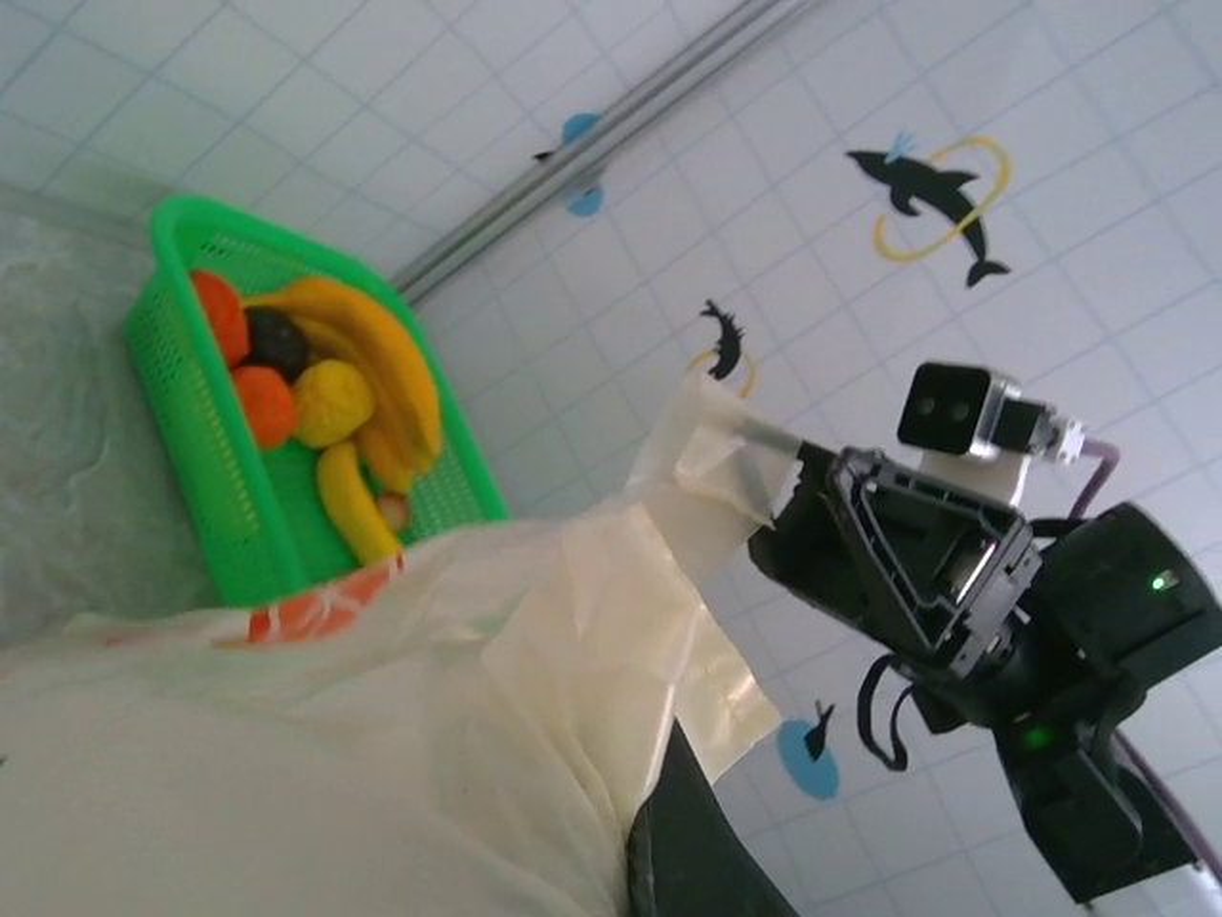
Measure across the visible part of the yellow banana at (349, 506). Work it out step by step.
Physical span ≈ 3.7 cm
Edge pixels: (328, 516), (372, 496)
Span in the image = √((372 − 328)² + (516 − 496)²) = 48 px
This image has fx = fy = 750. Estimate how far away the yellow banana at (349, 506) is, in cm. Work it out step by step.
Depth = focal length × physical span / span in the image = 750 × 3.7 / 48 = 57.8 cm
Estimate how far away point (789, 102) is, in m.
0.752
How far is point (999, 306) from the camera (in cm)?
68.7
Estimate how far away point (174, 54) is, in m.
0.509
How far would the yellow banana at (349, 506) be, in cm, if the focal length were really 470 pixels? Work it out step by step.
Depth = focal length × physical span / span in the image = 470 × 3.7 / 48 = 36.2 cm
